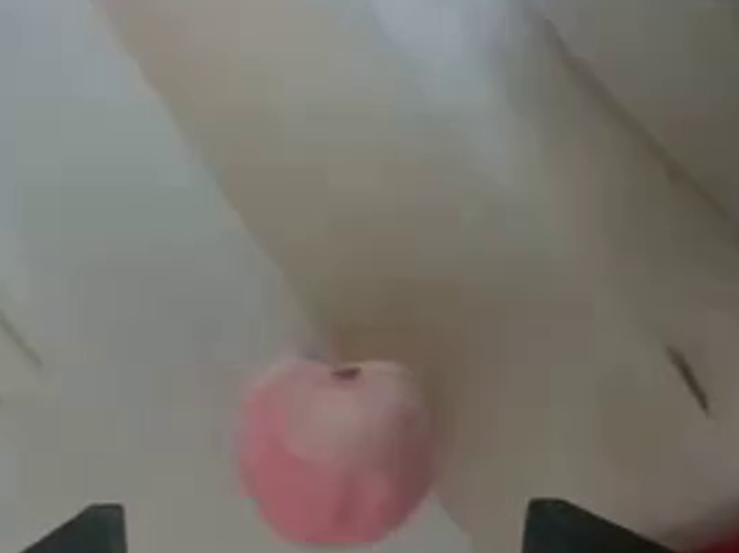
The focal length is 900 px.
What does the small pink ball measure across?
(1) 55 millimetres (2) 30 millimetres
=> 2
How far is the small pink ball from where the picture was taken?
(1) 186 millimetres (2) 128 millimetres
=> 2
